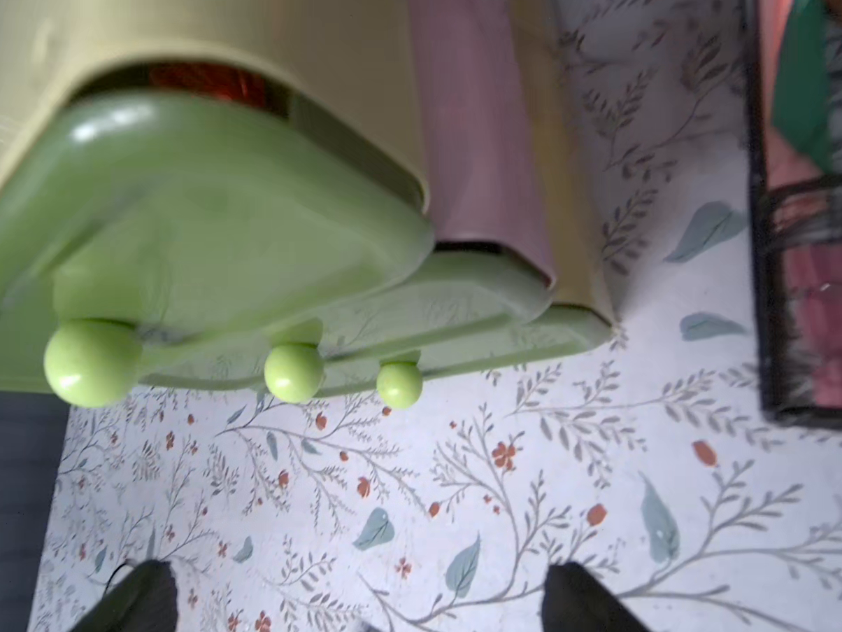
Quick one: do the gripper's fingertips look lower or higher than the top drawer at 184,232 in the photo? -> Lower
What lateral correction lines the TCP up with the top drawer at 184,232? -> 3 centimetres to the left
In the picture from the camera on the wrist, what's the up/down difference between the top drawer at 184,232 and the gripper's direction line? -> 6 centimetres up
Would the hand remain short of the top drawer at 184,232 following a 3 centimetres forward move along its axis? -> No
